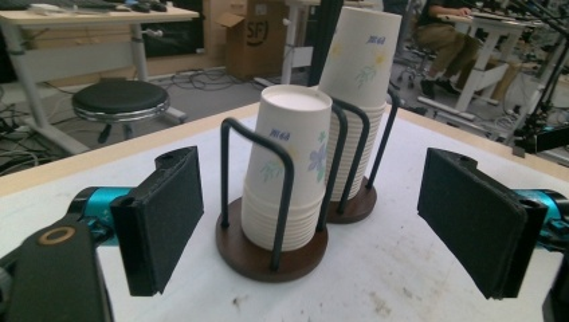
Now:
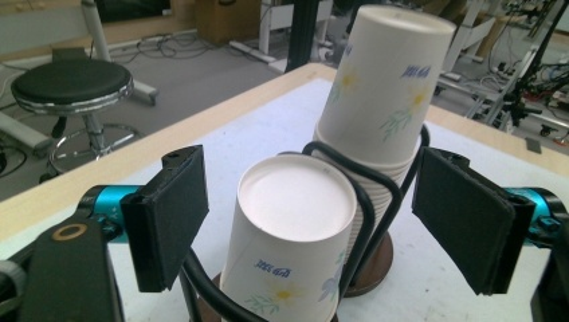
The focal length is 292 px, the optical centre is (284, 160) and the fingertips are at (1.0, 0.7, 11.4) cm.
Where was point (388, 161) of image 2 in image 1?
[363, 105]
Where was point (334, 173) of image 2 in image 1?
[322, 95]
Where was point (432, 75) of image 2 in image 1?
[387, 44]
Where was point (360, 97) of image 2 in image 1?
[342, 58]
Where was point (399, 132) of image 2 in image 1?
[368, 82]
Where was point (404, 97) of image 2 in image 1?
[369, 57]
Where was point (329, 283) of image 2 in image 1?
[315, 156]
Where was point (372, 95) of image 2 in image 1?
[349, 56]
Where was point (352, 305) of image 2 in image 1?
[340, 228]
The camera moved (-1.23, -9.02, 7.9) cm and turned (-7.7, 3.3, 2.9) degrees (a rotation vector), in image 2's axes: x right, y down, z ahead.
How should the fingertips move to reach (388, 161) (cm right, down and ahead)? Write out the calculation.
Same point in image 1: (363, 105)
Lens distortion: small
With the camera's turn undone = (363, 105) rotated by (7.7, -3.3, -2.9) degrees = (344, 60)
Parallax in y = 60 - 161 = -101 px
Pixels from centre = 60 - 160 = -100 px
Depth = (focal length × move down - pixels from centre × move ahead) / parallax = (292 × (-9.02) - (-100) × 7.9) / (-101) = (-2633.84 - (-790)) / (-101) = -1843.84 / (-101) = 18.3 cm
Right of the camera = (x - centre x) × depth / focal length = (388 - 284) × 18.3 / 292 = 6.5 cm
Down from the camera = (y - centre y) × depth / focal length = (161 - 160) × 18.3 / 292 = 0.1 cm
Offset = (right, down, depth) - fingertips = (6.5, 0.1, 18.3) - (1.0, 0.7, 11.4) = (5.5, -0.6, 6.9) cm
If I closed now, would that point be between the fingertips? no
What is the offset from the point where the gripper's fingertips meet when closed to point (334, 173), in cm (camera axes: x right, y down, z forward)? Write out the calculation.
Same point in image 1: (322, 95)
Lens distortion: small
With the camera's turn undone = (322, 95) rotated by (7.7, -3.3, -2.9) degrees = (302, 51)
Parallax in y = 51 - 173 = -122 px
Pixels from centre = 51 - 160 = -109 px
Depth = (focal length × move down - pixels from centre × move ahead) / parallax = (292 × (-9.02) - (-109) × 7.9) / (-122) = (-2633.84 - (-861.1)) / (-122) = -1772.74 / (-122) = 14.5 cm
Right of the camera = (x - centre x) × depth / focal length = (334 - 284) × 14.5 / 292 = 2.5 cm
Down from the camera = (y - centre y) × depth / focal length = (173 - 160) × 14.5 / 292 = 0.6 cm
Offset = (right, down, depth) - fingertips = (2.5, 0.6, 14.5) - (1.0, 0.7, 11.4) = (1.5, -0.1, 3.1) cm
If I closed now, would that point be between the fingertips? no
